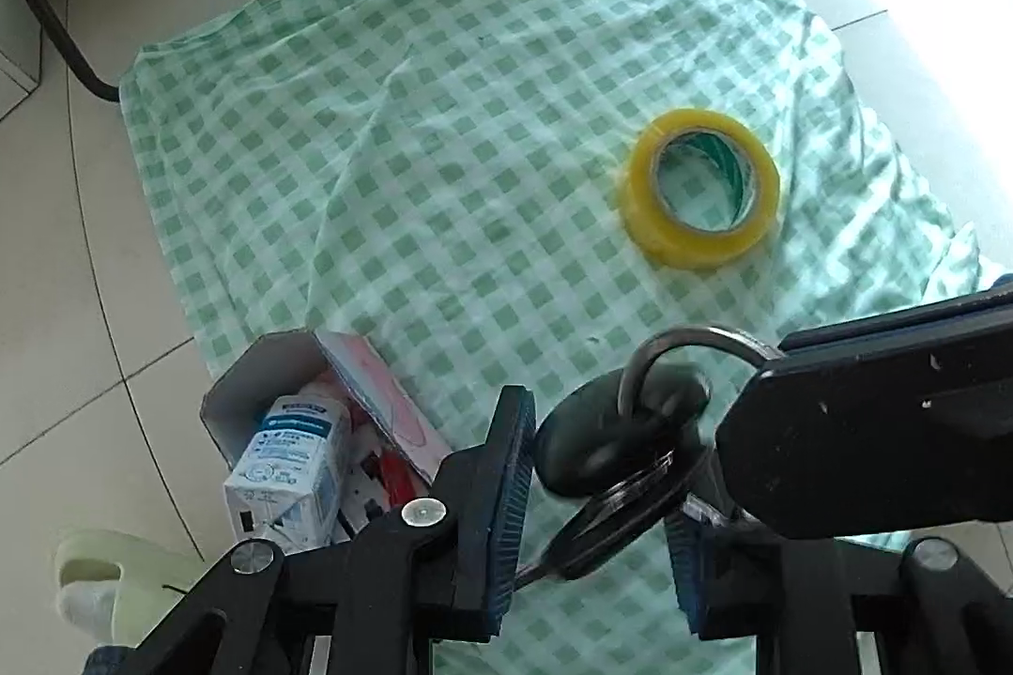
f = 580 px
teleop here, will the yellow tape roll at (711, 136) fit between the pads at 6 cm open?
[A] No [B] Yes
A
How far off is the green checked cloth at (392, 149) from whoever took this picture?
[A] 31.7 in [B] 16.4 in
B
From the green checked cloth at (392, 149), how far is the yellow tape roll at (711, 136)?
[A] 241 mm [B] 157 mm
A
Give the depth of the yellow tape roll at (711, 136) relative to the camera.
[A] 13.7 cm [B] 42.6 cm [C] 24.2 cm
B
